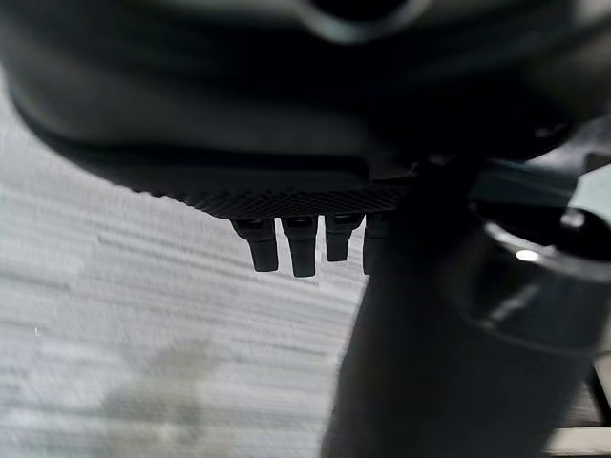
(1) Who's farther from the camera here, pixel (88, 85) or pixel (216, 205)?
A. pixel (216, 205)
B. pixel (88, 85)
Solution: A.
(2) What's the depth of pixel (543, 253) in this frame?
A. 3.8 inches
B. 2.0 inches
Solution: B.
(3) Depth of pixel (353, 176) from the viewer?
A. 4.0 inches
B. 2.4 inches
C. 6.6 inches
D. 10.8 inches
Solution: B.
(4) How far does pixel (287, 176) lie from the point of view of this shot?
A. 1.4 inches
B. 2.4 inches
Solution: B.
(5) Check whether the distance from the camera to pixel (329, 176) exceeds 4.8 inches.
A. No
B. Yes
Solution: A.
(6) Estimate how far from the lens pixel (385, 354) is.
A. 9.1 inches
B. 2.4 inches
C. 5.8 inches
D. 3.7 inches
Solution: B.
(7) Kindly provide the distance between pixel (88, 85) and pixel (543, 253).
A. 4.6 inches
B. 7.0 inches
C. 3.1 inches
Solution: C.
